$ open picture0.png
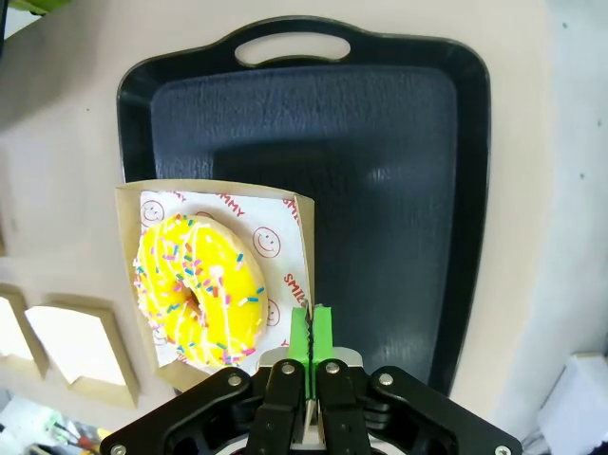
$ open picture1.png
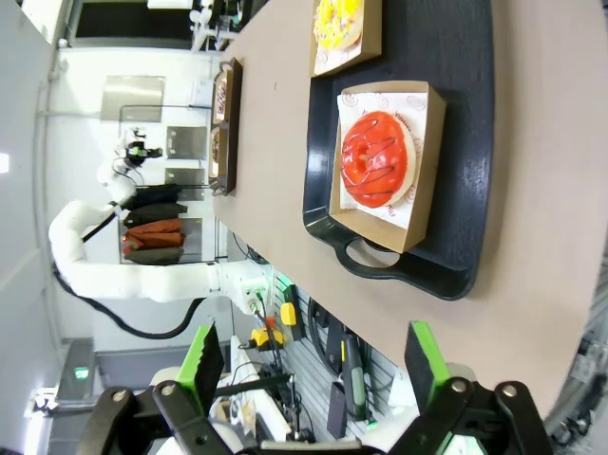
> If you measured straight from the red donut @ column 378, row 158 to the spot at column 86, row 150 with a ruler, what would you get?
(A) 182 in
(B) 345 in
A
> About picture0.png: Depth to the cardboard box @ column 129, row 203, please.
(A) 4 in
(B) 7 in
B
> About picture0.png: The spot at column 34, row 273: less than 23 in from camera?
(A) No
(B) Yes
B
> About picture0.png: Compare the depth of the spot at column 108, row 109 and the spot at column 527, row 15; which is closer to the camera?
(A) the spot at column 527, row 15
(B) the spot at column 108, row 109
A
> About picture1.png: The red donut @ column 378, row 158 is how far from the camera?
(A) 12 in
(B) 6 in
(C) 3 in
A
